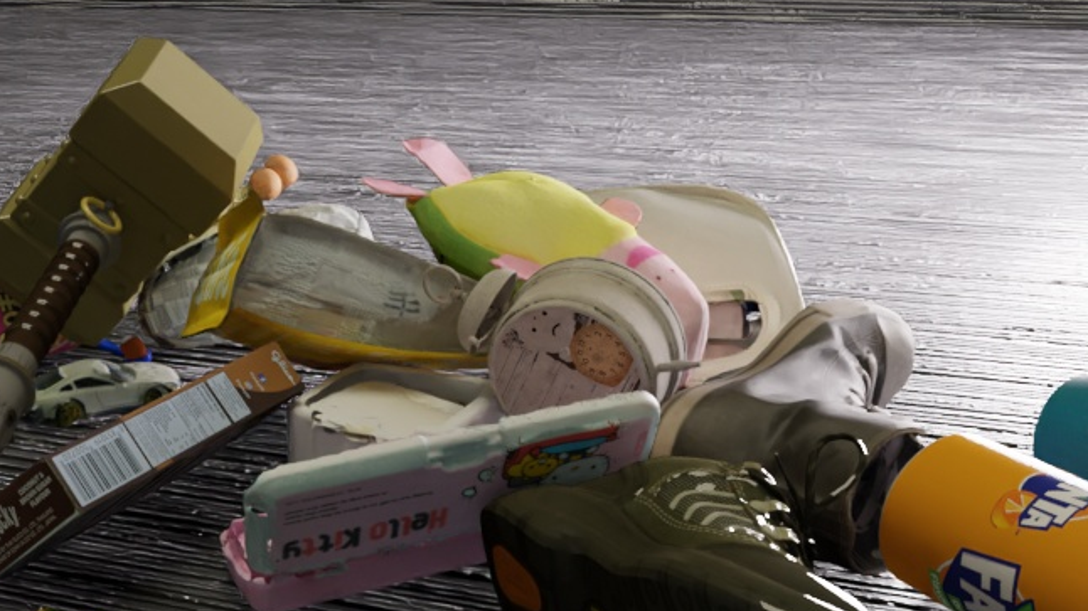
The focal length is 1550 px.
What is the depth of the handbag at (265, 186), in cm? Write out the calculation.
Edges: (151, 341), (348, 206)
True span ≈ 17.3 cm
Apparent span = √((348 - 151)² + (341 - 206)²) = 239 px
Depth = focal length × true span / apparent span = 1550 × 17.3 / 239 = 112.2 cm
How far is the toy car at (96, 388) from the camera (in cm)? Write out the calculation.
Edges: (29, 412), (181, 381)
True span ≈ 10.0 cm
Apparent span = √((181 - 29)² + (412 - 381)²) = 155 px
Depth = focal length × true span / apparent span = 1550 × 10.0 / 155 = 100.0 cm
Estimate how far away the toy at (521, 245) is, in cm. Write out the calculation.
Edges: (364, 182), (711, 321)
True span ≈ 23.0 cm
Apparent span = √((711 - 364)² + (321 - 182)²) = 374 px
Depth = focal length × true span / apparent span = 1550 × 23.0 / 374 = 95.3 cm
